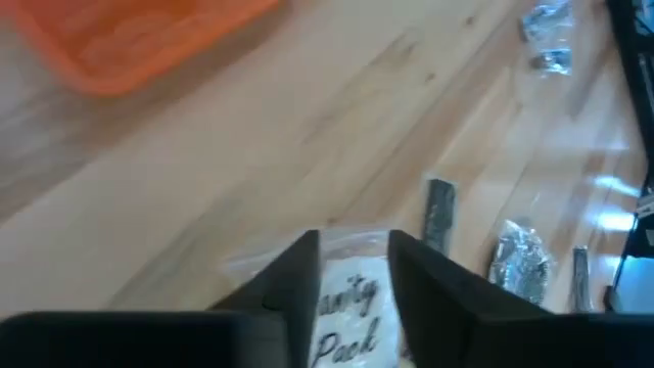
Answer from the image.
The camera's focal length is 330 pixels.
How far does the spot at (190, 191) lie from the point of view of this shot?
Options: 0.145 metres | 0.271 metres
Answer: 0.145 metres
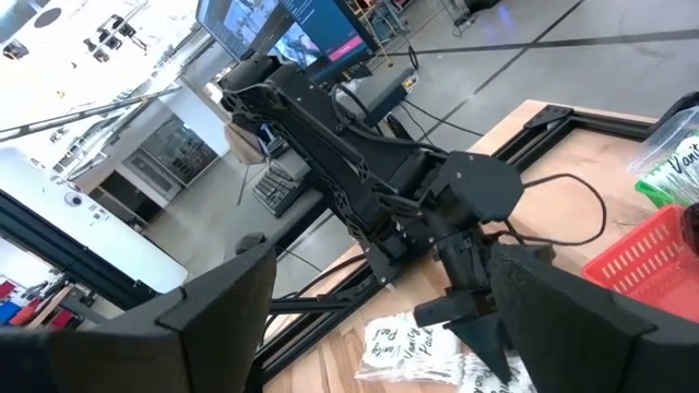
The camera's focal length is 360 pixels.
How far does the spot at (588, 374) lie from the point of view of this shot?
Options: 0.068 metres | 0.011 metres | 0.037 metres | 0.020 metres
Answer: 0.068 metres
